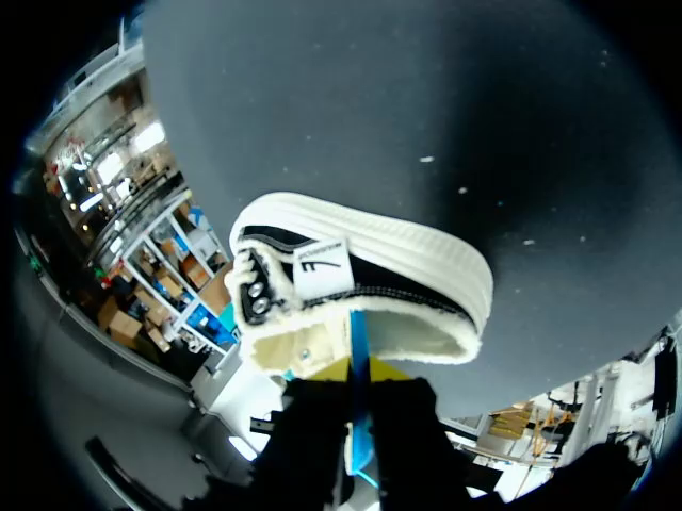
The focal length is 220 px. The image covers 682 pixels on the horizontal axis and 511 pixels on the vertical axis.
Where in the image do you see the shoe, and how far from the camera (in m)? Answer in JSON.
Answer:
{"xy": [373, 272], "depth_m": 0.118}

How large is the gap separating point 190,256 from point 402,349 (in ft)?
9.738

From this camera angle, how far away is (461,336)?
102 millimetres

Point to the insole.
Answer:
(359, 345)

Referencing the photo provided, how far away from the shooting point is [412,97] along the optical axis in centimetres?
7.3

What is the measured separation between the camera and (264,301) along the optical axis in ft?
0.427

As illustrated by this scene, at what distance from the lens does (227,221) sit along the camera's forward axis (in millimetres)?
333

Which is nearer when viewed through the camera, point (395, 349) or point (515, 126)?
point (515, 126)

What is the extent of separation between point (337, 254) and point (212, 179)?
0.848ft

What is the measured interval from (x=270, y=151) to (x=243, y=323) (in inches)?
5.10

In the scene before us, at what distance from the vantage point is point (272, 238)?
0.532 feet

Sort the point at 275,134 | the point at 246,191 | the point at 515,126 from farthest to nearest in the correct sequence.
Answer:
the point at 246,191
the point at 275,134
the point at 515,126

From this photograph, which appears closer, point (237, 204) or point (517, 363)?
point (517, 363)

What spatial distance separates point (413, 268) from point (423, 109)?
78mm

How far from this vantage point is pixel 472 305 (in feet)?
0.336

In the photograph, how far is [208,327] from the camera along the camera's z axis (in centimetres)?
271.1

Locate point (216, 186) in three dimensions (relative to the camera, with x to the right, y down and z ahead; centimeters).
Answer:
(-19.8, -12.2, 25.6)

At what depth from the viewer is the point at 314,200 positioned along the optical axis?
16.3 centimetres

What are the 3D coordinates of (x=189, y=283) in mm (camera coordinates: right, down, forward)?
(-2111, 141, 2246)
